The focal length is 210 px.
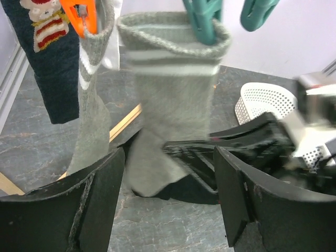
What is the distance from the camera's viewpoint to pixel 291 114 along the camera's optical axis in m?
0.207

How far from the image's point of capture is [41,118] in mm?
503

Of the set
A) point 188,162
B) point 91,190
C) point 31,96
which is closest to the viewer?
point 91,190

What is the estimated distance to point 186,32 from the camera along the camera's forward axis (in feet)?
0.596

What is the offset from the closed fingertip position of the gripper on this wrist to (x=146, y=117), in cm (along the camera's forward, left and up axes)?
(8.5, 2.6, 2.9)

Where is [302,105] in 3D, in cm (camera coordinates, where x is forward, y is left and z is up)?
(18.8, -12.2, 1.9)

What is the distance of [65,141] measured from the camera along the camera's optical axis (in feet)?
1.610

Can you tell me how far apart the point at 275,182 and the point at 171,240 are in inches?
16.69

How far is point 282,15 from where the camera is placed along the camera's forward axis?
0.687 m

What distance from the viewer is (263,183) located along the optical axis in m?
0.082

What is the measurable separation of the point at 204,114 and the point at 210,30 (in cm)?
8.2

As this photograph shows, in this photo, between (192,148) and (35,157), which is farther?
(35,157)

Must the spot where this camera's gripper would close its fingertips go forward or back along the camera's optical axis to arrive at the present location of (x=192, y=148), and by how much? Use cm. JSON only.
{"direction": "forward", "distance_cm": 7.9}

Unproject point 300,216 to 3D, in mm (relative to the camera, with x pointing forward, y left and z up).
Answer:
(51, -32, -22)

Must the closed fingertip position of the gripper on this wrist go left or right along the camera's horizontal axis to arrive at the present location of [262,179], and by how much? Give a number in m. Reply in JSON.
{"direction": "right", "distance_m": 0.041}

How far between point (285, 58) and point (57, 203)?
3.230 ft

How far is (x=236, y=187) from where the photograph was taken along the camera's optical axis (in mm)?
99

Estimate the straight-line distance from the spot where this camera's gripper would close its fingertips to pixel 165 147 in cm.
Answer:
9.1

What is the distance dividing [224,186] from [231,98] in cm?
67.0

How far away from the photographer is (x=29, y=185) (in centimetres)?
42.2

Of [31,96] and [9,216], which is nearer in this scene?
[9,216]

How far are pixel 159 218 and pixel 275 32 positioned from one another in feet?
2.418

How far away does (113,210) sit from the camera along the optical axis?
0.122m

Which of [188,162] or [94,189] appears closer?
[94,189]

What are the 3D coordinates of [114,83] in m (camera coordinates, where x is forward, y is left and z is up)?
(0.629, 0.172, 0.134)

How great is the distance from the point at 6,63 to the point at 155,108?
0.598m

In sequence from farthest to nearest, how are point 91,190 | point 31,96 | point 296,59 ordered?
point 296,59
point 31,96
point 91,190
